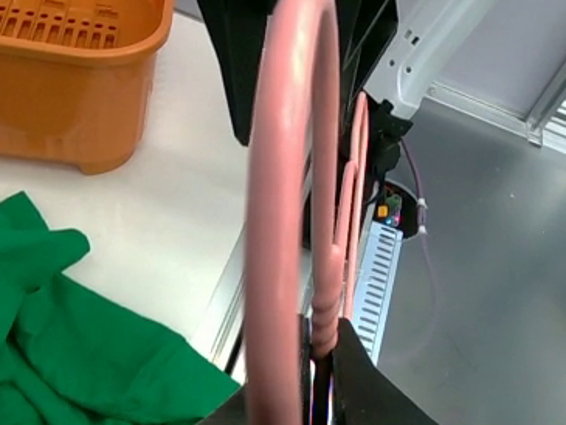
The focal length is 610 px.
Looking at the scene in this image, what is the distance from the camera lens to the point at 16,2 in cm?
77.7

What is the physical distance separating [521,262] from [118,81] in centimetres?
49.8

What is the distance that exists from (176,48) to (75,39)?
12.8 centimetres

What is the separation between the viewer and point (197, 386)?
0.483 m

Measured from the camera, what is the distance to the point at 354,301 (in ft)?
2.022

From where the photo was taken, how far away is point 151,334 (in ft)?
1.702

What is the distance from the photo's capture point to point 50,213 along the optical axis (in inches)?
24.01

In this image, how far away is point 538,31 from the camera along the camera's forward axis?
2.701 ft

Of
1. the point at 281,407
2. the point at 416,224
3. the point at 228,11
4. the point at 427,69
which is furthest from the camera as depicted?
the point at 416,224

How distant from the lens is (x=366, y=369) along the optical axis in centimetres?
10.3

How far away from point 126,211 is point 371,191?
0.269m

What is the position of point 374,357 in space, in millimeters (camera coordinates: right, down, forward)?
(90, 143, 582)

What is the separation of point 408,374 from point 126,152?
14.51 inches

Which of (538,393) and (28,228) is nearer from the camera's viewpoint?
(28,228)

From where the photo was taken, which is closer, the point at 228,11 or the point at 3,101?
the point at 228,11

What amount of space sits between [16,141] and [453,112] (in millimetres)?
586

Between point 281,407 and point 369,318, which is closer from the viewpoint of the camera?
point 281,407

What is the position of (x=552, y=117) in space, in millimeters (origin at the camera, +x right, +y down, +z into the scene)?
(429, -152, 940)

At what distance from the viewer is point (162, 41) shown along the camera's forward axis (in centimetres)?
55.7

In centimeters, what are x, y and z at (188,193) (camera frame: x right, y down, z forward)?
(-10.1, -2.0, 66.7)

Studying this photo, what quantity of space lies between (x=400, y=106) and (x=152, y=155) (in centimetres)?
28.2

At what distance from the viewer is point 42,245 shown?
48.8cm

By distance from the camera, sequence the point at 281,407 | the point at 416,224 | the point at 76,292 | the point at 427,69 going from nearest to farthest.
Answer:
the point at 281,407 → the point at 76,292 → the point at 427,69 → the point at 416,224
